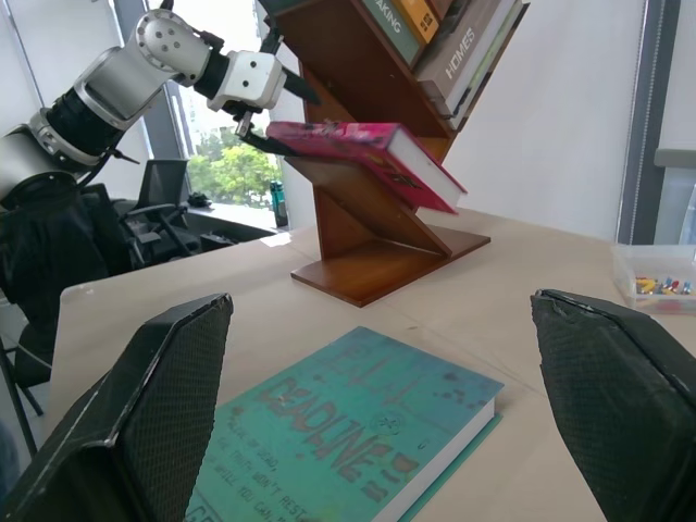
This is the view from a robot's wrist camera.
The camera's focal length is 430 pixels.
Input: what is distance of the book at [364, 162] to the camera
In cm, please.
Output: About 48.0 cm from the camera.
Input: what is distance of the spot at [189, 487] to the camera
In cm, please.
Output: About 7.3 cm from the camera.
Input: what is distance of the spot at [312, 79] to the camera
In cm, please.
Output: About 60.5 cm from the camera.
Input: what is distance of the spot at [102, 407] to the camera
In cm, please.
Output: About 6.1 cm from the camera.
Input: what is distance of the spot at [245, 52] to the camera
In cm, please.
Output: About 40.6 cm from the camera.
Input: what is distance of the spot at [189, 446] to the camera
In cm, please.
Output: About 7.4 cm from the camera.
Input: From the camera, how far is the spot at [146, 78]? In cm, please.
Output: 39.8 cm from the camera.
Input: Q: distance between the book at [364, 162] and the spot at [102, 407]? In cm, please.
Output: Straight line: 44.3 cm.
